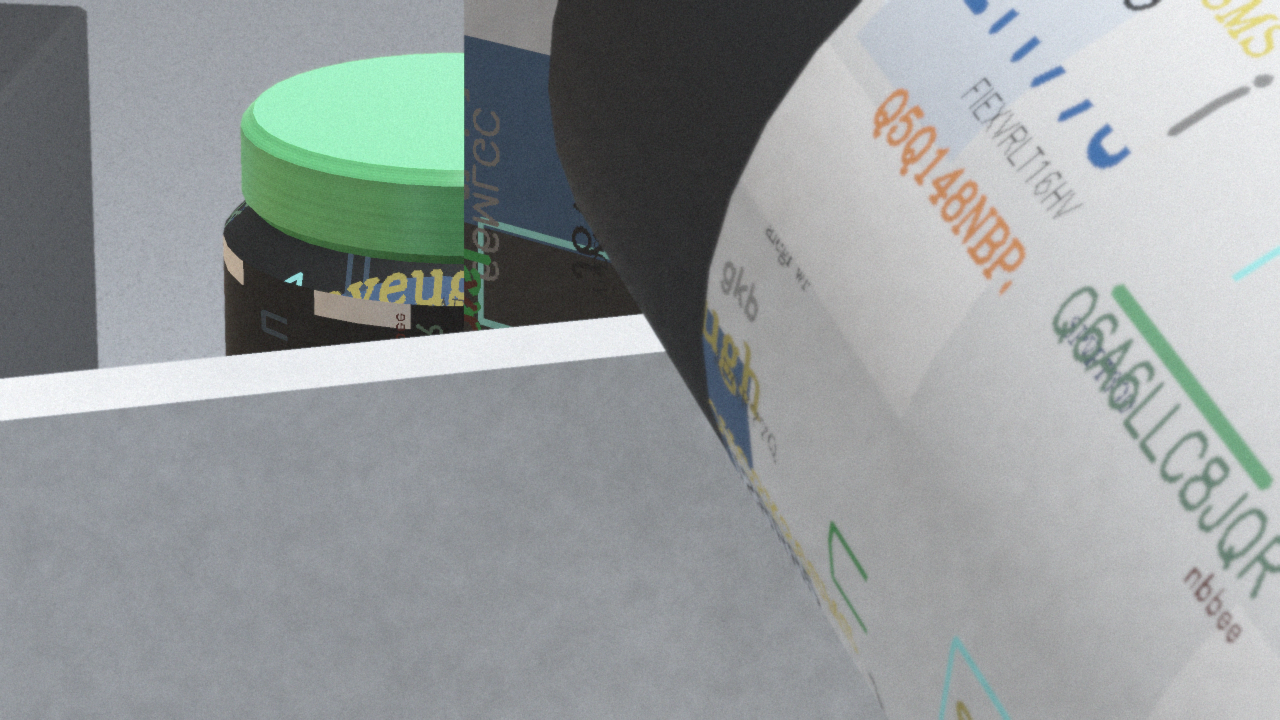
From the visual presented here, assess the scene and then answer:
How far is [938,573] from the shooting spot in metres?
0.299

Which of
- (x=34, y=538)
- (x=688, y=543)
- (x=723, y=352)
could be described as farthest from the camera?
(x=688, y=543)

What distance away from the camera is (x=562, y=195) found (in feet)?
1.779

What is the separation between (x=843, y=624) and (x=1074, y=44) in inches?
2.12

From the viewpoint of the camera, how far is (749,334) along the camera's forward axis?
12.89 inches

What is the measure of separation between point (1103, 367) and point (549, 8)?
25.7cm

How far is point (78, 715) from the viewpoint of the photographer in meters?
0.440

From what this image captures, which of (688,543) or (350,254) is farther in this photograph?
(350,254)

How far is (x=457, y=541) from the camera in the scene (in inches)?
17.71

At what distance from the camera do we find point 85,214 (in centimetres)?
227.1

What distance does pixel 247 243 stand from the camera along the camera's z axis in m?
0.602

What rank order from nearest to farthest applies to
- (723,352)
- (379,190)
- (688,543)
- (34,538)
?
(723,352) → (34,538) → (688,543) → (379,190)

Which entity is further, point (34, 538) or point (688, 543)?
point (688, 543)

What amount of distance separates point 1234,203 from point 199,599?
18.4 centimetres

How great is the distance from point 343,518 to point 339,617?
0.012 m

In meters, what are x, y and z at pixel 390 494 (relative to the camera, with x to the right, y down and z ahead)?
(-0.029, 0.016, 0.445)

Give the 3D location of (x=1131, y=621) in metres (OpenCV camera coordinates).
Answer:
(0.036, 0.019, 0.278)

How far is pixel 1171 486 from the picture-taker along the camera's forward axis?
279mm

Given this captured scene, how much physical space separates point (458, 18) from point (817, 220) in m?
4.163

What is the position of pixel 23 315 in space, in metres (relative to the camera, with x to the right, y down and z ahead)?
(-0.342, -0.025, 2.126)

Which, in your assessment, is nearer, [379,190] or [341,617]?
[341,617]

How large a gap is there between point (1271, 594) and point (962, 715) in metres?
0.037

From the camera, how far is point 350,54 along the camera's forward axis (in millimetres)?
4299
